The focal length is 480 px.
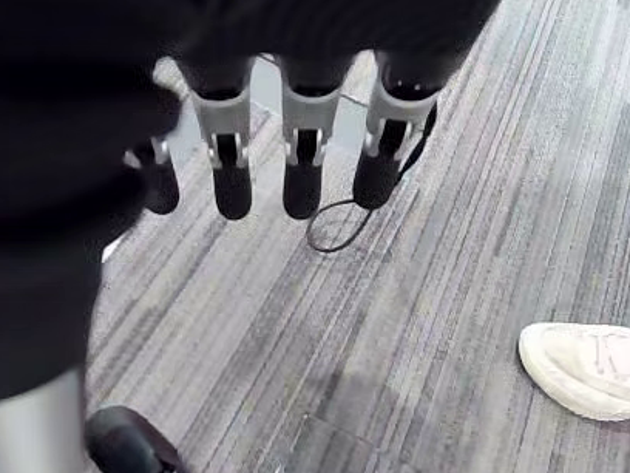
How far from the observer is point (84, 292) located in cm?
7.3

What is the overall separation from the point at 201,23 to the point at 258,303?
0.559 meters

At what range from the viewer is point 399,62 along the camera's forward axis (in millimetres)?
120

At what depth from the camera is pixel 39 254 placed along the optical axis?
6.4cm

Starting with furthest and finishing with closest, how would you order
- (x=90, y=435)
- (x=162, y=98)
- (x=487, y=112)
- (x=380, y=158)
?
(x=487, y=112) → (x=90, y=435) → (x=380, y=158) → (x=162, y=98)

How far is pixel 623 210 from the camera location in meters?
0.774

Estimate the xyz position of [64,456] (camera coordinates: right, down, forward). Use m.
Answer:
(-0.046, 0.040, 0.082)

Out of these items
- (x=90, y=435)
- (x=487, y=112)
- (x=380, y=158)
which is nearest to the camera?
(x=380, y=158)

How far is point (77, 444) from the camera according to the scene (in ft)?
0.282

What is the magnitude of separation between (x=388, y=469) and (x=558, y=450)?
0.216 meters

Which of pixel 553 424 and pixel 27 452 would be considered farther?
pixel 553 424

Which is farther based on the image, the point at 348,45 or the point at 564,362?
the point at 564,362

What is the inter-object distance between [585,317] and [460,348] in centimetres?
18.9

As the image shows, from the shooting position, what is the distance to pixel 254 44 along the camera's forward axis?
0.265ft

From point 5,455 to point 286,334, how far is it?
1.737ft

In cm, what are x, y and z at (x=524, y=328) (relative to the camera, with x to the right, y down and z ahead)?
(27.2, 12.1, 63.1)

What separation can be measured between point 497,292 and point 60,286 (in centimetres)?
67.3

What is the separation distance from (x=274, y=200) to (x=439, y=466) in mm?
410

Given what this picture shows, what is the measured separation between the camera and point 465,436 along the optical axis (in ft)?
1.873

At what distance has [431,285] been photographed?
664mm

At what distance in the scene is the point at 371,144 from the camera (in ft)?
0.485

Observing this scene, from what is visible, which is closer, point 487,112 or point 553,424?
point 553,424

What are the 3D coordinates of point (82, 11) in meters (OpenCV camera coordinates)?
(-0.026, -0.024, 0.057)
